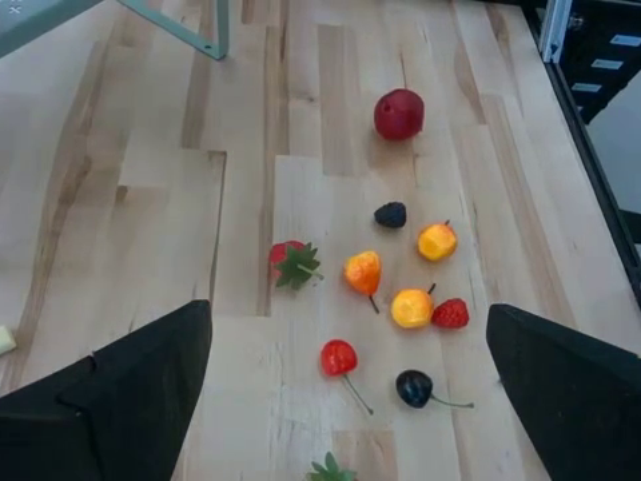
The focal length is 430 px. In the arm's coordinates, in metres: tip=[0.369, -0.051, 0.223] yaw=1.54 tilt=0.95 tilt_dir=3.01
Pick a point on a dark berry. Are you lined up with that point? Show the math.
Dark berry: at (390, 215)
Going straight down, the gripper lands at: (284, 450)
Offset right in the picture: about 0.080 m
Offset up in the picture: about 0.177 m
Picture right, in the arm's axes = (cos(yaw), sin(yaw)) = (cos(1.54), sin(1.54)) = (0.031, 1.000)
Picture up, in the arm's axes = (-sin(yaw), cos(yaw)) = (-1.000, 0.031)
Move = offset right * picture right + offset up * picture up = 0.080 * (0.031, 1.000) + 0.177 * (-1.000, 0.031) = (-0.175, 0.085) m
New position = tip + move = (0.369, -0.051) + (-0.175, 0.085) = (0.194, 0.034) m
Length of the move = sqrt((-0.175)^2 + 0.085^2) = 0.195 m
Lined up (within 0.02 m)? 0.195 >= 0.02, so no
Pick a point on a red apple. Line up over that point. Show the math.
Red apple: at (398, 111)
Going straight down, the gripper lands at: (284, 450)
Offset right in the picture: about 0.088 m
Offset up in the picture: about 0.272 m
Picture right, in the arm's axes = (cos(yaw), sin(yaw)) = (cos(1.54), sin(1.54)) = (0.031, 1.000)
Picture up, in the arm's axes = (-sin(yaw), cos(yaw)) = (-1.000, 0.031)
Move = offset right * picture right + offset up * picture up = 0.088 * (0.031, 1.000) + 0.272 * (-1.000, 0.031) = (-0.269, 0.096) m
New position = tip + move = (0.369, -0.051) + (-0.269, 0.096) = (0.100, 0.045) m
Length of the move = sqrt((-0.269)^2 + 0.096^2) = 0.286 m
Lined up before the move (within 0.02 m)? 0.286 >= 0.02, so no
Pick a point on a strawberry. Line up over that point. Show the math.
Strawberry: at (449, 318)
Going straight down, the gripper lands at: (284, 450)
Offset right in the picture: about 0.118 m
Offset up in the picture: about 0.090 m
Picture right, in the arm's axes = (cos(yaw), sin(yaw)) = (cos(1.54), sin(1.54)) = (0.031, 1.000)
Picture up, in the arm's axes = (-sin(yaw), cos(yaw)) = (-1.000, 0.031)
Move = offset right * picture right + offset up * picture up = 0.118 * (0.031, 1.000) + 0.090 * (-1.000, 0.031) = (-0.086, 0.121) m
New position = tip + move = (0.369, -0.051) + (-0.086, 0.121) = (0.283, 0.070) m
Length of the move = sqrt((-0.086)^2 + 0.121^2) = 0.148 m
Lined up before the move (within 0.02 m)? 0.148 >= 0.02, so no
